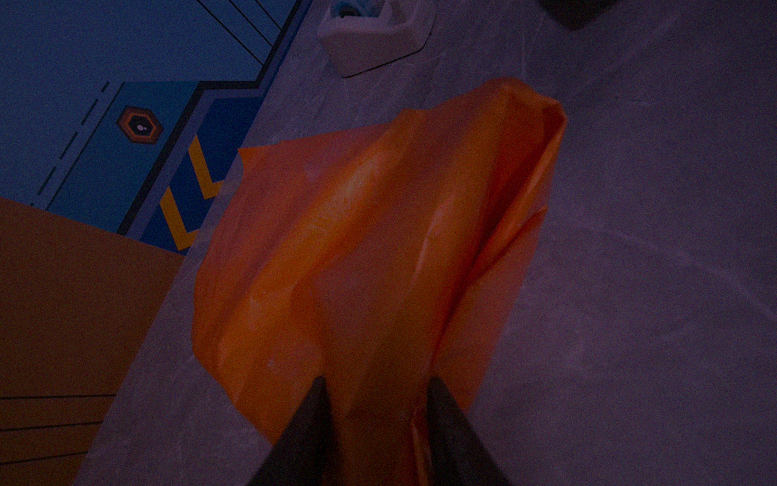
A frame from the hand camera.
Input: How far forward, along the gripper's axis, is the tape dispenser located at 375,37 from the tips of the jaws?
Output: 0.258 metres
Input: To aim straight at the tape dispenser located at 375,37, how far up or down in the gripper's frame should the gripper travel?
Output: Up: 0.132 metres
